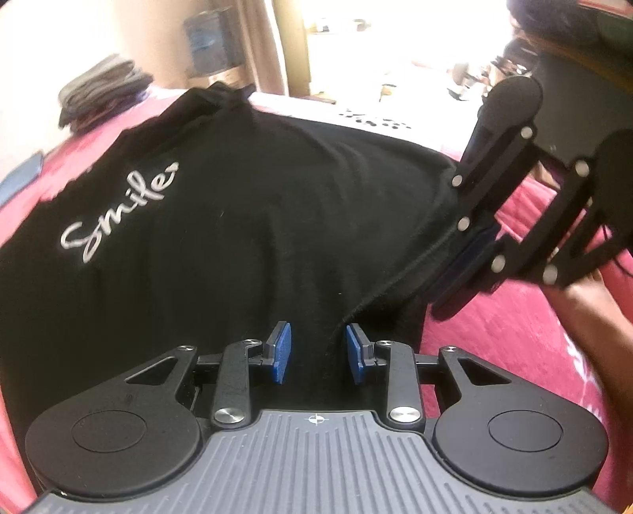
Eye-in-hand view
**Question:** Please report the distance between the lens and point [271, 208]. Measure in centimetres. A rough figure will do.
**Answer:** About 25 centimetres

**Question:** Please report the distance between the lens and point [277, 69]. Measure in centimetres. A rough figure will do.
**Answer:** About 144 centimetres

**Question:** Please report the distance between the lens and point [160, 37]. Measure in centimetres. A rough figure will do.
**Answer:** About 114 centimetres

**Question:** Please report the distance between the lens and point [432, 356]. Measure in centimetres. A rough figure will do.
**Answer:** About 10 centimetres

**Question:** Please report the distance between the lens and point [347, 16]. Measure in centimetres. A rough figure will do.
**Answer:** About 142 centimetres

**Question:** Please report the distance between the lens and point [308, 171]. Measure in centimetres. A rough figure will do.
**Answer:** About 28 centimetres

